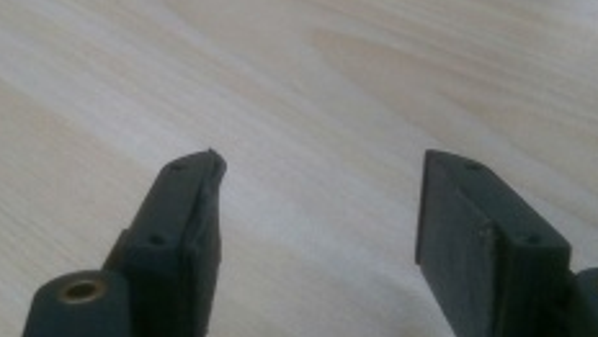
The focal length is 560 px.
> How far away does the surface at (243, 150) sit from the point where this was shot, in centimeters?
Close to 15.8 cm.
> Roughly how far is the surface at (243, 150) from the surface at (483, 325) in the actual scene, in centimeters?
Estimated: 9.4 cm.
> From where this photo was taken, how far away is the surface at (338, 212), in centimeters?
Maybe 14.5 cm.
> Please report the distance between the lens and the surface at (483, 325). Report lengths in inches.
It's about 3.1 in away.
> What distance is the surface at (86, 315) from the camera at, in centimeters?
It's 6.2 cm away.
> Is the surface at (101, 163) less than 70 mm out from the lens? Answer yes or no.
No.
